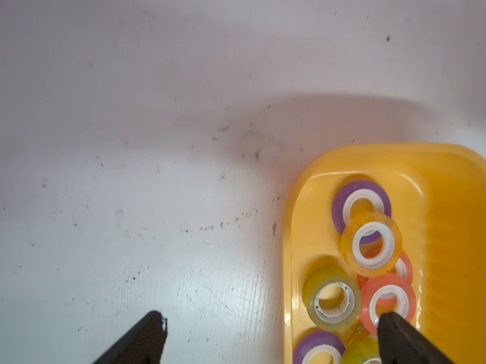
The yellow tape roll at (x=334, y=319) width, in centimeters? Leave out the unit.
4.9
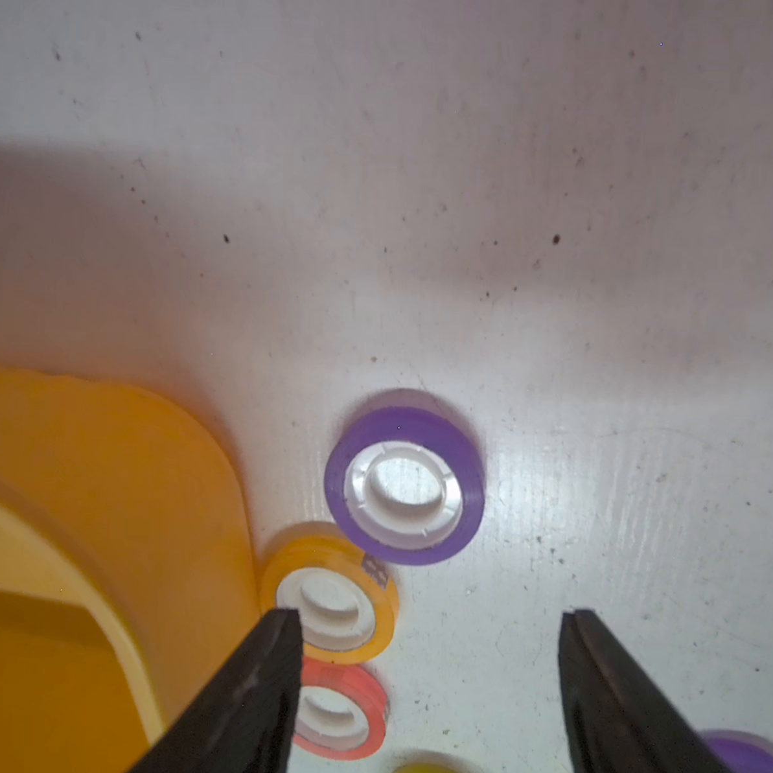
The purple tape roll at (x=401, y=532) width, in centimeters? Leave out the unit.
5.2
